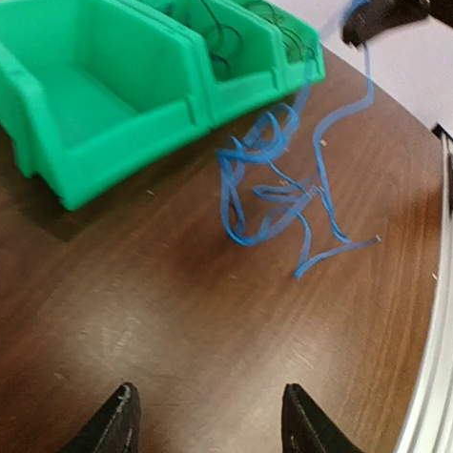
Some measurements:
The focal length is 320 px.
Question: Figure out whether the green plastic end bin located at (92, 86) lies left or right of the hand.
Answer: Left

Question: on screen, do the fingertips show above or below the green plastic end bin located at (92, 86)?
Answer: Below

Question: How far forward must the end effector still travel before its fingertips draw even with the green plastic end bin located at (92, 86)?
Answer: 21.8 centimeters

